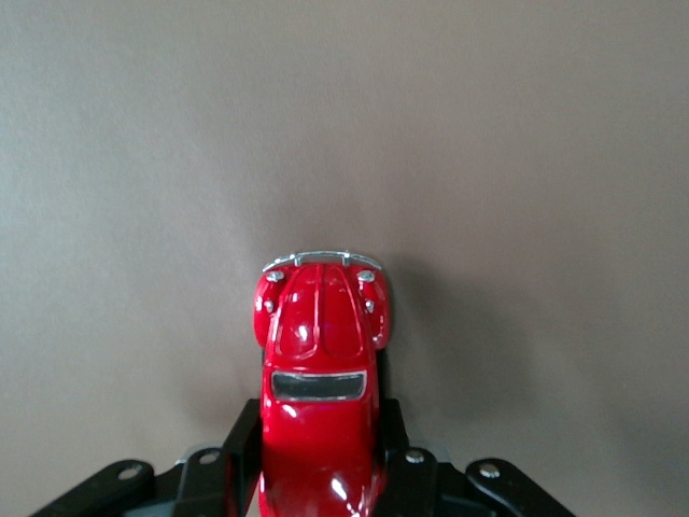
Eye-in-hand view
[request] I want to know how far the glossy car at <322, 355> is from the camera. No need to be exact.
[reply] 13 cm.
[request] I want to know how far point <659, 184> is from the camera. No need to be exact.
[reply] 16 cm.
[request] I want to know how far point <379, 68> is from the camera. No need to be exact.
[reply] 16 cm.
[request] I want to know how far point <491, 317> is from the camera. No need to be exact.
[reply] 16 cm.
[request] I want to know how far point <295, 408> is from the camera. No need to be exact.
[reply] 13 cm.
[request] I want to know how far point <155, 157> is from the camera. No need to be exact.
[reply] 16 cm.
